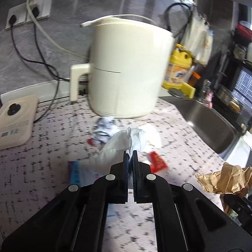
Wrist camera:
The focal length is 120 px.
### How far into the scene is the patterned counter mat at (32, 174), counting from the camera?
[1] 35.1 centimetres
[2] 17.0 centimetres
2

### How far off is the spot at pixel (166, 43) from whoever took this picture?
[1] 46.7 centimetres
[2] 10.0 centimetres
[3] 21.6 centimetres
3

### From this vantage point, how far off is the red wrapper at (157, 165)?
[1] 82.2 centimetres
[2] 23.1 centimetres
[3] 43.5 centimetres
2

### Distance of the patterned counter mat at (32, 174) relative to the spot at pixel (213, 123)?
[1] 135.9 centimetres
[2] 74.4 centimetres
2

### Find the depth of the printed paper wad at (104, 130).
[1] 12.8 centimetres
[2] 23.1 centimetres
2

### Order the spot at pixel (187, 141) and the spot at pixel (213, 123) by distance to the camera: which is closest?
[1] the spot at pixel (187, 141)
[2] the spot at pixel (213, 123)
1

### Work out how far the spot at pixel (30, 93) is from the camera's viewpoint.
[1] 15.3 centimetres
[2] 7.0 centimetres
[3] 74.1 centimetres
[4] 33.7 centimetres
4

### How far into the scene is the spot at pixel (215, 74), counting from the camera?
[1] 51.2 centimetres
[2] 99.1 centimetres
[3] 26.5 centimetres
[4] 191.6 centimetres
1

